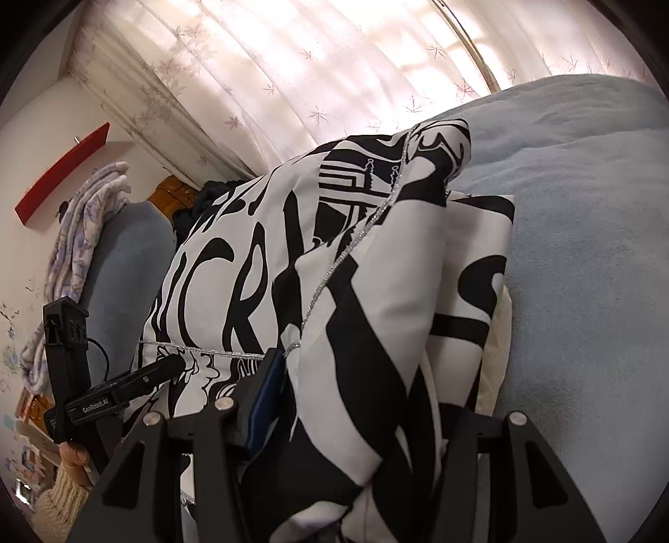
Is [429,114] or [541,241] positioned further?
[429,114]

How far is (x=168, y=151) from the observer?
93.0cm

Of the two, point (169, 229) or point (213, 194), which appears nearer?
point (169, 229)

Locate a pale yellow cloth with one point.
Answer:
(498, 343)

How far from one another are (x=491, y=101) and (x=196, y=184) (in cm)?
126.0

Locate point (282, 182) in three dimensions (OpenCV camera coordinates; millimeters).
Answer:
(-32, -64, 142)

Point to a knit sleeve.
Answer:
(61, 503)

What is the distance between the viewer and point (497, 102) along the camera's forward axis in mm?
416

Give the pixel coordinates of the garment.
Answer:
(356, 293)

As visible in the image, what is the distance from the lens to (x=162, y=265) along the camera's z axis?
57.5cm

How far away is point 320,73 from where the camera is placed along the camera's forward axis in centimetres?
60.5

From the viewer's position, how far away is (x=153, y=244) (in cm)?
53.1

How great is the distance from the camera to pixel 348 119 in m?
0.722

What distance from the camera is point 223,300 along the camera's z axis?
0.163 metres

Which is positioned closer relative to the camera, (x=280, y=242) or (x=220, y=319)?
(x=280, y=242)

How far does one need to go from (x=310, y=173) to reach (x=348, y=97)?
2.538 ft

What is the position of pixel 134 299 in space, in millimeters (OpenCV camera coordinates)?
(-495, 25, 488)

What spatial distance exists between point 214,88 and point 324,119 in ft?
1.522

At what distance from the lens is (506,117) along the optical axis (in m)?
0.357

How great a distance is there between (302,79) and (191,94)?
471 millimetres
